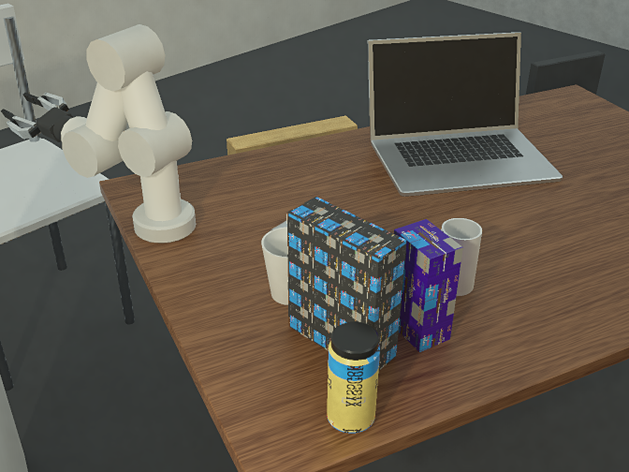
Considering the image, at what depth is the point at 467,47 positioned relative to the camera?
1695 mm

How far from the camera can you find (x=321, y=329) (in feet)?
3.73

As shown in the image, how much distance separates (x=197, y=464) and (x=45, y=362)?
1.912ft

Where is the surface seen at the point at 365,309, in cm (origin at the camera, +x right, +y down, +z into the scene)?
(7.0, 10.1, 104.7)

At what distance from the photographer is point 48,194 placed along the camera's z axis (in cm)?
199.0

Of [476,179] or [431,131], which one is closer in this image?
[476,179]

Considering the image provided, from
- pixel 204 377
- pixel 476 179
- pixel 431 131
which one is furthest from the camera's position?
pixel 431 131

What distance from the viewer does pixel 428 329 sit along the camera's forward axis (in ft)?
3.71

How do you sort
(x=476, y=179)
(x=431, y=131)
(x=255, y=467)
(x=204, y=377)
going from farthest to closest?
(x=431, y=131)
(x=476, y=179)
(x=204, y=377)
(x=255, y=467)

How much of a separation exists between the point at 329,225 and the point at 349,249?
5.4cm

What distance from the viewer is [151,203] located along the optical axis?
136.7 centimetres

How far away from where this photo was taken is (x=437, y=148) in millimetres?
1683

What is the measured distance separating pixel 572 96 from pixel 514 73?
0.32m

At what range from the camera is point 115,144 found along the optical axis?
52.19 inches

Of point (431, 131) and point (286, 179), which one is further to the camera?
point (431, 131)

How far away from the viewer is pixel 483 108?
1.74m

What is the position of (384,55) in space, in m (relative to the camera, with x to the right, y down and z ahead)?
(0.153, -0.395, 1.665)

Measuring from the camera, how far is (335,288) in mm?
1074

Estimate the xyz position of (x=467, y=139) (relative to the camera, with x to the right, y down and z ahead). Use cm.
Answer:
(34.9, -22.1, 172.4)

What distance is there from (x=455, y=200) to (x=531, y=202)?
0.15 m

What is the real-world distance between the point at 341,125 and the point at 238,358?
1855 mm

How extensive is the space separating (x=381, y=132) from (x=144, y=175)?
0.61 m
